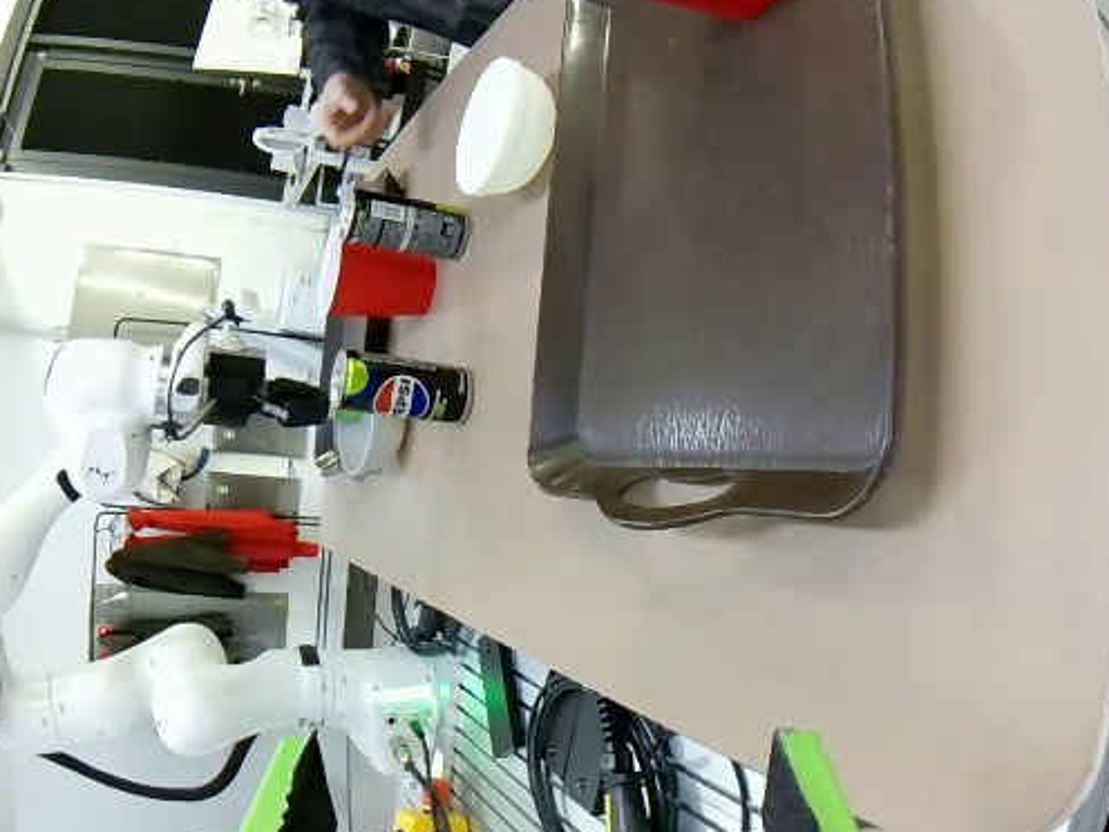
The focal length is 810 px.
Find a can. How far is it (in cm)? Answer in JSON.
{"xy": [383, 385], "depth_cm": 65.4}
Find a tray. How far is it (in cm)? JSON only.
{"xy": [716, 341], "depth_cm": 38.5}
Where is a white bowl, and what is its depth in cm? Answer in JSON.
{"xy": [508, 124], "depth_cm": 53.1}
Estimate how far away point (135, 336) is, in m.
4.10
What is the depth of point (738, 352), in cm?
36.9
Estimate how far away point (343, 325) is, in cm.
114.8
